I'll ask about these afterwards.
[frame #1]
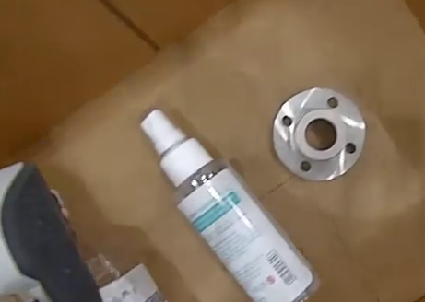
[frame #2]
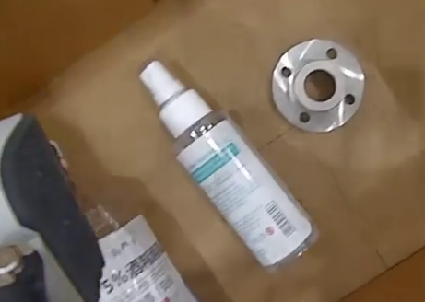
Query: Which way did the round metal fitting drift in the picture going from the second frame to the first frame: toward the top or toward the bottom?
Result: toward the bottom
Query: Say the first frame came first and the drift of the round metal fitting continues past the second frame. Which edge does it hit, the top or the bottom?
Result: the top
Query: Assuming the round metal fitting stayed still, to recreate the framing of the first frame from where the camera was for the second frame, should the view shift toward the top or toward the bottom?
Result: toward the top
